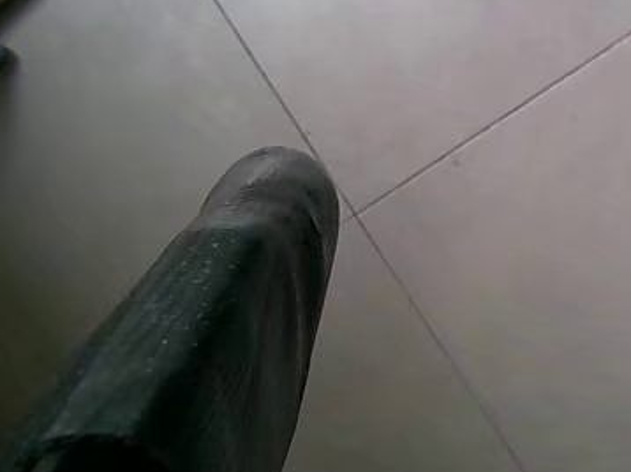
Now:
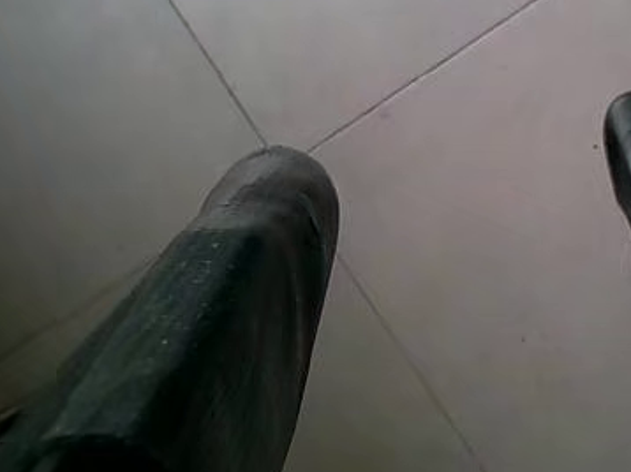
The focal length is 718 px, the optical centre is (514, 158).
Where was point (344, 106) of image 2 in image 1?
[417, 154]
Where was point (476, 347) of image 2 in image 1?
[546, 391]
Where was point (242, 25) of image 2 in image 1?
[318, 76]
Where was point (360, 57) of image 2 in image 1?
[433, 106]
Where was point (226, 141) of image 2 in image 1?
hidden
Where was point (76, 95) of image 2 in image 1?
[159, 144]
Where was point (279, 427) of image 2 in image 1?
on the gripper
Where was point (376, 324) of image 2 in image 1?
[446, 367]
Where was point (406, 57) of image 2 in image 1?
[477, 106]
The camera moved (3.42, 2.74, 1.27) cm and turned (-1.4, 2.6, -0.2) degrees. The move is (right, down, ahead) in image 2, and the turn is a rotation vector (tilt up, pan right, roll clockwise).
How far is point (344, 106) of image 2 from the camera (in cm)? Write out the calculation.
In image 1: (417, 154)
Lens distortion: small
Corrected for the turn = (417, 154) rotated by (1.4, -2.6, 0.2) degrees = (384, 136)
Disparity in x = 384 − 344 = 40 px
Pixels from centre = 384 − 514 = -130 px
Depth = (focal length × move right − pixels from centre × move ahead) ÷ disparity = (718 × 3.42 − (-130) × 1.27) ÷ 40 = (2455.56 − (-165.1)) ÷ 40 = 2620.66 ÷ 40 = 65.5 cm
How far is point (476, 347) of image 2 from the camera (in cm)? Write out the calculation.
In image 1: (546, 391)
Lens distortion: small
Corrected for the turn = (546, 391) rotated by (1.4, -2.6, 0.2) degrees = (513, 372)
Disparity in x = 513 − 476 = 37 px
Pixels from centre = 513 − 514 = -1 px
Depth = (focal length × move right − pixels from centre × move ahead) ÷ disparity = (718 × 3.42 − (-1) × 1.27) ÷ 37 = (2455.56 − (-1.27)) ÷ 37 = 2456.83 ÷ 37 = 66.4 cm
